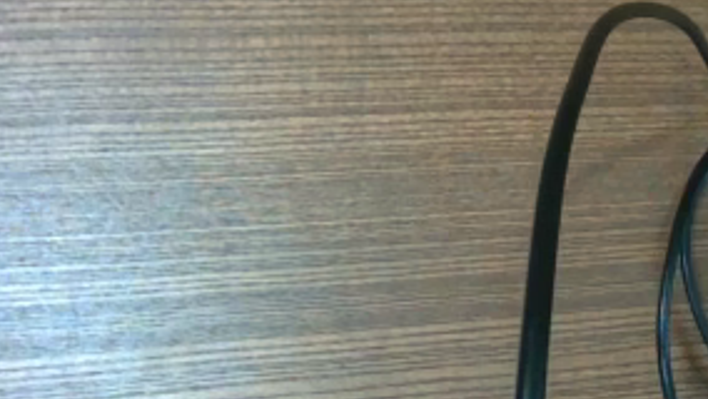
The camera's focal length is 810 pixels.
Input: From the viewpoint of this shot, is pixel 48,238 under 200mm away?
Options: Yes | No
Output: No
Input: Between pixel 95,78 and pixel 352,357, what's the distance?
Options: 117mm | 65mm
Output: 117mm
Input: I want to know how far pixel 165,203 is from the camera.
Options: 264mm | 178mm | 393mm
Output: 264mm
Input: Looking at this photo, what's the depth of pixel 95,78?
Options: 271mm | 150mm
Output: 271mm
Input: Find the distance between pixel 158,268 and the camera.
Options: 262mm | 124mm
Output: 262mm
